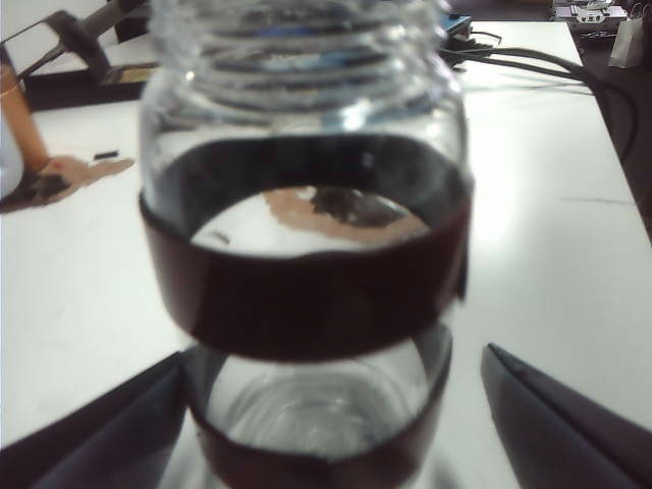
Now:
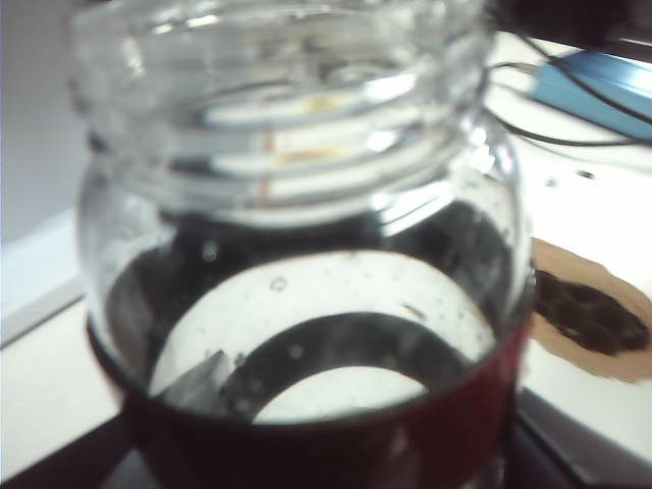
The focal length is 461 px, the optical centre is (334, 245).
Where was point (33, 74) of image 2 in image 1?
out of view
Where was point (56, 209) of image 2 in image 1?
out of view
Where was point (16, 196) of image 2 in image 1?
out of view
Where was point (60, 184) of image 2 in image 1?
out of view
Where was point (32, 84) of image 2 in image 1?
out of view
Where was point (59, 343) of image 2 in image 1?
out of view
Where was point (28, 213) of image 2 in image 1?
out of view
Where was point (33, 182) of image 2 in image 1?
out of view
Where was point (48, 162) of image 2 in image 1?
out of view
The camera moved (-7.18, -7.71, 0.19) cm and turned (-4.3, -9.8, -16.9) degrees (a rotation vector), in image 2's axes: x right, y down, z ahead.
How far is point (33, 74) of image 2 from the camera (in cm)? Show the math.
Match in image 1: out of view, so can't triangulate
Estimated depth ≈ 20.2 cm
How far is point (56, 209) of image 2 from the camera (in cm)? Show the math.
Match in image 1: out of view, so can't triangulate
Estimated depth ≈ 25.4 cm
